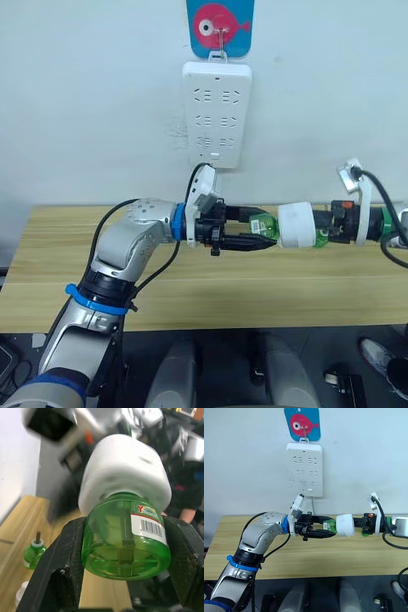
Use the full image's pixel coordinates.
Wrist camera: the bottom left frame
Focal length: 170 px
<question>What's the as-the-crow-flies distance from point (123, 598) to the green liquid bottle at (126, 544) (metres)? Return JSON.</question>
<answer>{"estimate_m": 0.284}</answer>
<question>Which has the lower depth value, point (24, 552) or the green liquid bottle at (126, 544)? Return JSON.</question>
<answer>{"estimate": "green liquid bottle at (126, 544)"}</answer>
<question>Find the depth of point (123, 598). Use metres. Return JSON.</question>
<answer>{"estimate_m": 0.302}</answer>
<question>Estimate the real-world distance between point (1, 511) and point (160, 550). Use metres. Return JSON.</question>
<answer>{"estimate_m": 0.418}</answer>
